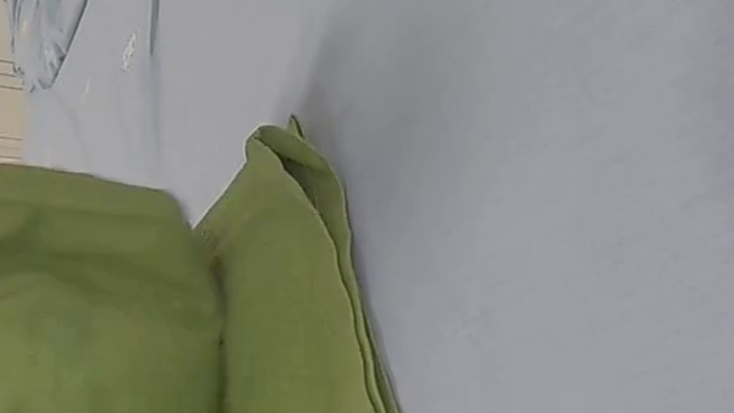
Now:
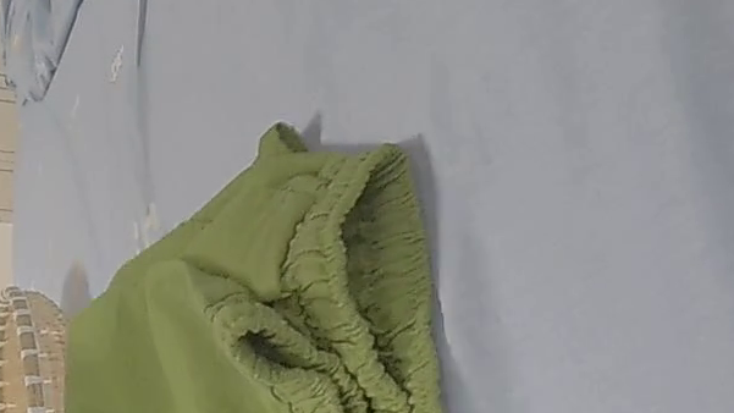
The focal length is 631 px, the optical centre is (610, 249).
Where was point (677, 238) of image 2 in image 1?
[699, 233]
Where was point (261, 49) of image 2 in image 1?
[279, 38]
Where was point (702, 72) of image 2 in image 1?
[727, 71]
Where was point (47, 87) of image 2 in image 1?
[55, 73]
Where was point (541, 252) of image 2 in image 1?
[563, 244]
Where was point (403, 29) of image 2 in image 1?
[425, 22]
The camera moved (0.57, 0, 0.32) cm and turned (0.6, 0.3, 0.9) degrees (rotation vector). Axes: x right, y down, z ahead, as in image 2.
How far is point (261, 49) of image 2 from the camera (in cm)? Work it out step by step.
In image 1: (279, 38)
Lens distortion: too large to triangulate
Depth ≈ 31.8 cm
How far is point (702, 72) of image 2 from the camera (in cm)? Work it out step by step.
In image 1: (727, 71)
Lens distortion: small
Without the rotation = (727, 71) rotated by (-0.6, -0.3, -0.9) degrees = (721, 76)
Parallax in x = 721 - 702 = 19 px
Pixels from centre = 721 - 610 = 111 px
Depth = (focal length × move right - pixels from centre × move ahead) / parallax = (631 × 0.57 - 111 × 0.32) / 19 = (359.67 - 35.52) / 19 = 324.15 / 19 = 17.1 cm
